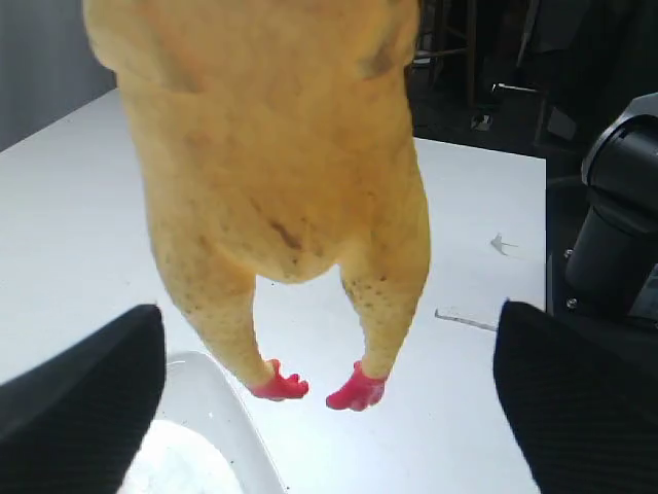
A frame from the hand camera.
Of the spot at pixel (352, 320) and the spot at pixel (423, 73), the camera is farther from the spot at pixel (423, 73).
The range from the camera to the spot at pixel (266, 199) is 13.4 cm.
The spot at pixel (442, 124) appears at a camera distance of 232.2 cm.
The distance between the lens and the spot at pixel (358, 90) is 12.1 cm.
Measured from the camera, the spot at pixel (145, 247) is 51.3 cm away.
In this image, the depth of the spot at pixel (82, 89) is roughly 95.8 cm.
